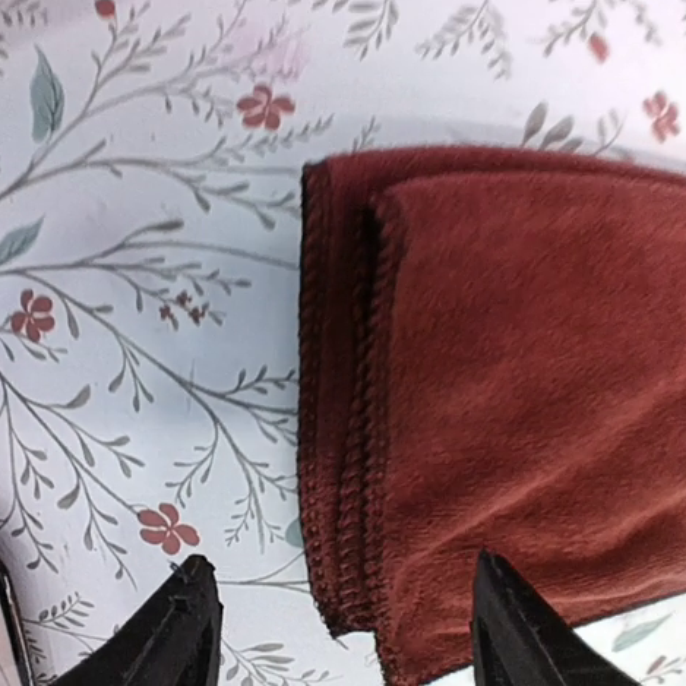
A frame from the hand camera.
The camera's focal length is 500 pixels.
- Teleop check — nudging the hand 10cm forward, would it still be short of the flowered table cover at 95,145?
= No
- How far must the jaws travel forward to reach the level of the red towel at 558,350? Use centimeters. Just the number.
= 4.8
- Shift the hand to face the red towel: how much over and up or down? Use centimeters. Just the number. Use signs: + is left and up.
= -5.7, 2.8
- can u tell if the flowered table cover at 95,145 is left or right of gripper
= left
